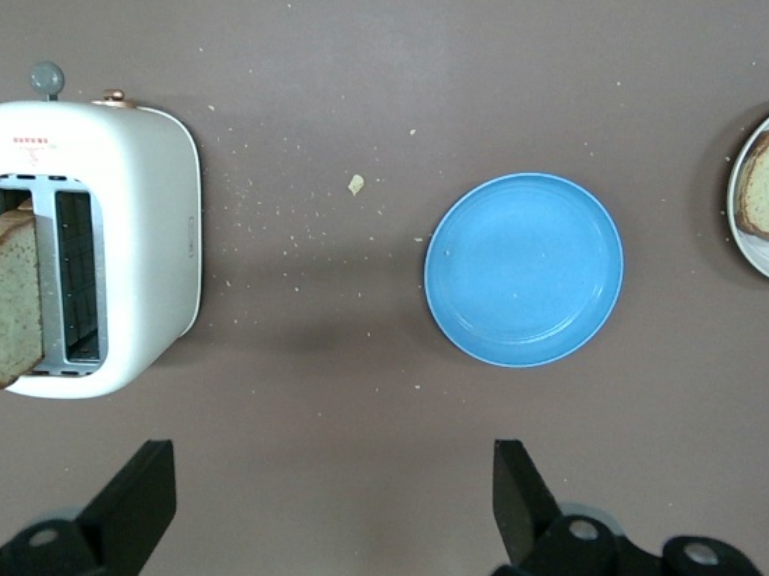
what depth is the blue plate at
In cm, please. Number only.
55.1
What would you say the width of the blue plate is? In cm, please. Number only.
19.7
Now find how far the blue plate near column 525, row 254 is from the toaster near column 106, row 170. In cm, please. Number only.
38.9
